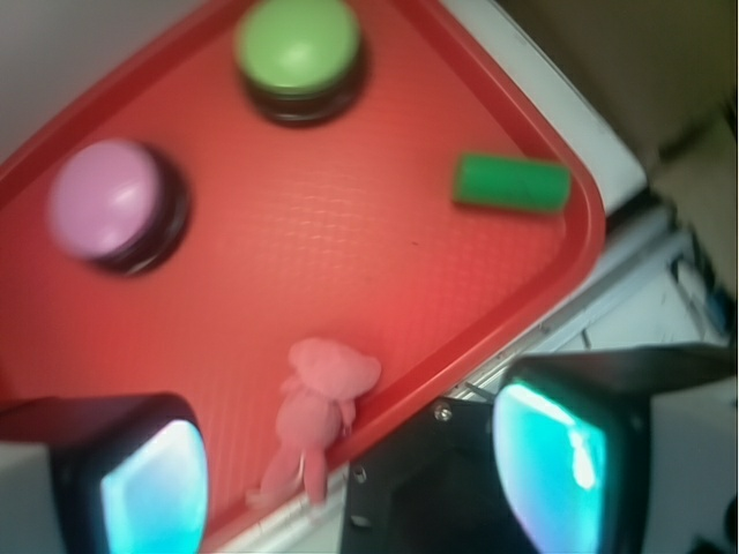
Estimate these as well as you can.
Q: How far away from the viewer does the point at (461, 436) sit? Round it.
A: 0.20 m
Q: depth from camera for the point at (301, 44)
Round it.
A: 0.22 m
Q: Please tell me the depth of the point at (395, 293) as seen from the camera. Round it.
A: 0.24 m
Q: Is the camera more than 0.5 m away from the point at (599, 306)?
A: No
